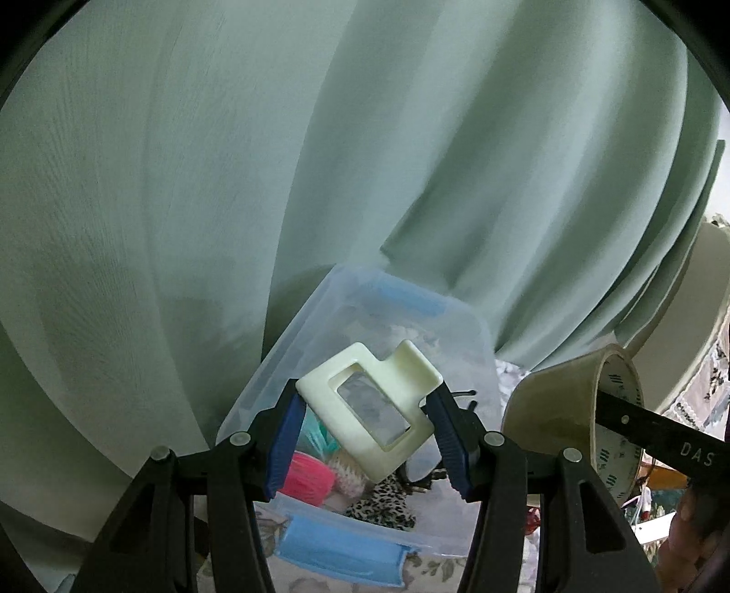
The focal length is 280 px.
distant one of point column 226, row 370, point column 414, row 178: point column 414, row 178
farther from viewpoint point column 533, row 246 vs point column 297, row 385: point column 533, row 246
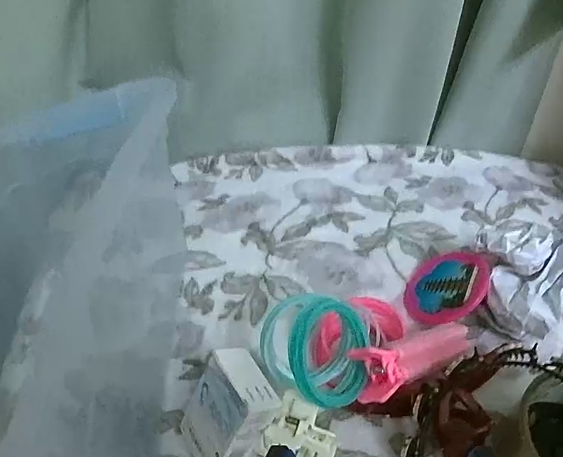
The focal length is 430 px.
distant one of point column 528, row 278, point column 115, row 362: point column 528, row 278
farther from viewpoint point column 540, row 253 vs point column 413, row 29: point column 413, row 29
